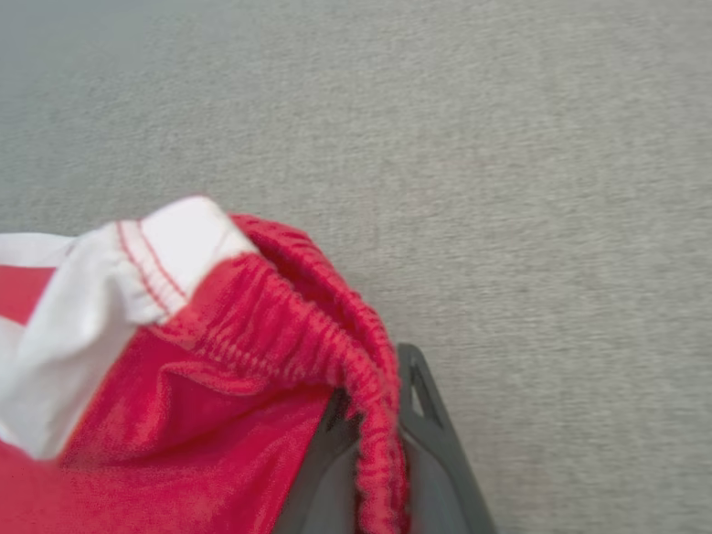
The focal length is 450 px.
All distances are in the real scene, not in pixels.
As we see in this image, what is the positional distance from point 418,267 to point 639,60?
119mm

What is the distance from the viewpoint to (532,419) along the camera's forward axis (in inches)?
4.42

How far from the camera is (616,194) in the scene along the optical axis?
0.138 meters

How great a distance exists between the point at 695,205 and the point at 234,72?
0.622 ft

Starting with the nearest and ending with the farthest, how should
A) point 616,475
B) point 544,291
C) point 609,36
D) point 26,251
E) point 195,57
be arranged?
point 616,475
point 544,291
point 26,251
point 609,36
point 195,57

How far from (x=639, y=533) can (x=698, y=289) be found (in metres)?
0.066

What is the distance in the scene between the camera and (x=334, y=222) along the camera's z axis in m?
0.153

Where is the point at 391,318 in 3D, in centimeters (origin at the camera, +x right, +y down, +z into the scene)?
(1.0, 1.6, 13.2)

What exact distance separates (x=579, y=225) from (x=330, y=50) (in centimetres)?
13.4

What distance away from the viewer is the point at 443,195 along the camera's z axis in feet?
0.493

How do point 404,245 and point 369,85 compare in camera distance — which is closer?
point 404,245

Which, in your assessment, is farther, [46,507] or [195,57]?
[195,57]

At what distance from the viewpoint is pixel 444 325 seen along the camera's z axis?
0.421ft

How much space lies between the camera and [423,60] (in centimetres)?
18.7

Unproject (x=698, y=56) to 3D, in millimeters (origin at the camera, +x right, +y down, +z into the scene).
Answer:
(127, -78, 161)

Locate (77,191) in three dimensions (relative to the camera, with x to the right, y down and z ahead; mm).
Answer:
(-114, -31, 189)

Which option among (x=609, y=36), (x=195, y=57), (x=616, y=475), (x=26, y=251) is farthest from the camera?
(x=195, y=57)

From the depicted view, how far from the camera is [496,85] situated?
0.563 ft

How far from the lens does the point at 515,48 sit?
181mm

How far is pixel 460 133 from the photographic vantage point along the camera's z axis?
16.3cm

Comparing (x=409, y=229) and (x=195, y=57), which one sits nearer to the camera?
(x=409, y=229)

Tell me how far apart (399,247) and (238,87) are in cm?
11.5
